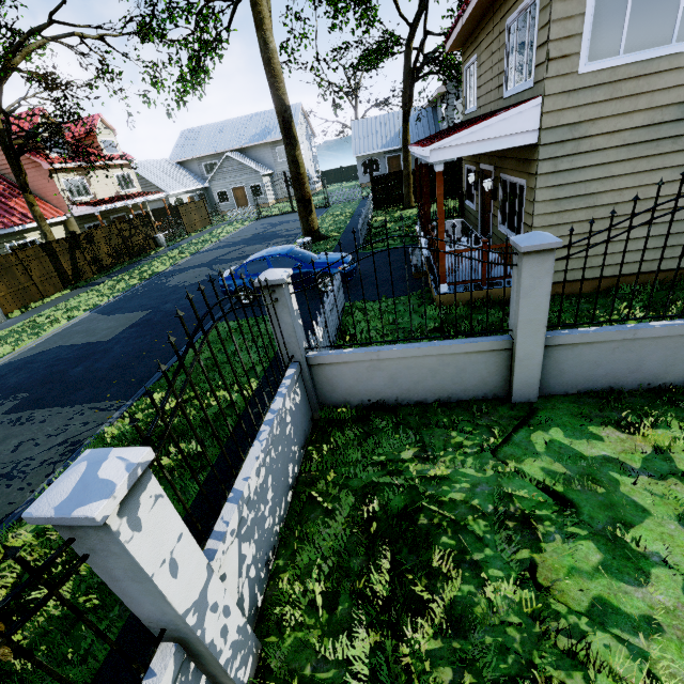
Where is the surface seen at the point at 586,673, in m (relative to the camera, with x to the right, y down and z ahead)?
(1.79, 2.43, 2.50)

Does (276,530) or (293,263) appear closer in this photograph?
(276,530)

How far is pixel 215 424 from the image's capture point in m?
5.84

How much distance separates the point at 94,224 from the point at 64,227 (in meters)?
1.83

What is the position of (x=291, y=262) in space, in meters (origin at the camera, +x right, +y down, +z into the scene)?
(-1.83, -2.87, 12.31)

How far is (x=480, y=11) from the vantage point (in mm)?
8508

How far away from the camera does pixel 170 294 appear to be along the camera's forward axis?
47.2ft

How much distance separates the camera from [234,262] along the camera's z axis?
57.8ft

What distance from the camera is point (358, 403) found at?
555cm

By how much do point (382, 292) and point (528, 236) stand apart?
6017 mm

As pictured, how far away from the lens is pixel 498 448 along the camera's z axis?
436 cm

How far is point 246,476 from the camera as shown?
3.36 m

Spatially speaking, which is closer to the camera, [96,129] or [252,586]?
[252,586]

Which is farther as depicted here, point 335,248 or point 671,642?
point 335,248

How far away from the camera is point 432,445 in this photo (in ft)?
15.2

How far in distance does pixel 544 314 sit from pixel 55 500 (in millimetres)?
4877

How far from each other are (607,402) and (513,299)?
1.98 m

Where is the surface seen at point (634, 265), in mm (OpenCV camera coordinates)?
(6120, -1600, 7160)

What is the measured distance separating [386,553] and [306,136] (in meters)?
46.6

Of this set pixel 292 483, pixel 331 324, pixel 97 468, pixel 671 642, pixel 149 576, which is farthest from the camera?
pixel 331 324

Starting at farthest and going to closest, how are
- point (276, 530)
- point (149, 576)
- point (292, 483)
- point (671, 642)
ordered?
1. point (292, 483)
2. point (276, 530)
3. point (671, 642)
4. point (149, 576)

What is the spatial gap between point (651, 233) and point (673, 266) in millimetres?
948

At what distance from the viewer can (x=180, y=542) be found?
2184mm
